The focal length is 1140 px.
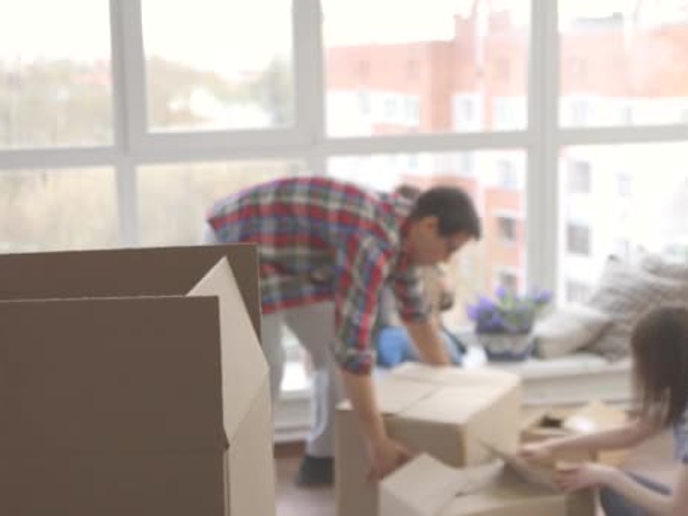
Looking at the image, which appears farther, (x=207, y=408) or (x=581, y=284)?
(x=581, y=284)

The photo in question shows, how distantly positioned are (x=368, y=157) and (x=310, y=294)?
4.02 ft

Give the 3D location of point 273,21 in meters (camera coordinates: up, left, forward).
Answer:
(0.84, 0.25, 4.06)

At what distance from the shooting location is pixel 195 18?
400 cm

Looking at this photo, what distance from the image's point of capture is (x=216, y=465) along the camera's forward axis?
2.74 feet

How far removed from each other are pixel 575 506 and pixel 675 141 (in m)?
2.44

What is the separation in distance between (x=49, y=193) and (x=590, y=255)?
6.83 feet

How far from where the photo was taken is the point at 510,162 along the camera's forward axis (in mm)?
4376

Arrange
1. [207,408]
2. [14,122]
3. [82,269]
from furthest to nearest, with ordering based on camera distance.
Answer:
[14,122] → [82,269] → [207,408]

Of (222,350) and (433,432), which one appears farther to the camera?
(433,432)

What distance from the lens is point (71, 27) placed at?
389 centimetres

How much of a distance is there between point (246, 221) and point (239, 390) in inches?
87.5

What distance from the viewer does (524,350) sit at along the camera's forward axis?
4122mm

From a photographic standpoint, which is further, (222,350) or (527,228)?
(527,228)

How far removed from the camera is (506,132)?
432cm

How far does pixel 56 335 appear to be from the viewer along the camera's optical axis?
0.83 m

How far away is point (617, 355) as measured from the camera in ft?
13.6

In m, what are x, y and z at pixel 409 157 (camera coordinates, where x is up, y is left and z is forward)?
(0.38, -0.25, 4.30)

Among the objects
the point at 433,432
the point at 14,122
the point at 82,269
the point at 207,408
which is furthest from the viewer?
the point at 14,122

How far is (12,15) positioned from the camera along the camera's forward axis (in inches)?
151

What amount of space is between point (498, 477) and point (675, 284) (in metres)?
1.91

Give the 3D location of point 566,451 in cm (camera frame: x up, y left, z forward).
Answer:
(-48, -55, 282)

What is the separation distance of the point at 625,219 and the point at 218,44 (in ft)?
5.68
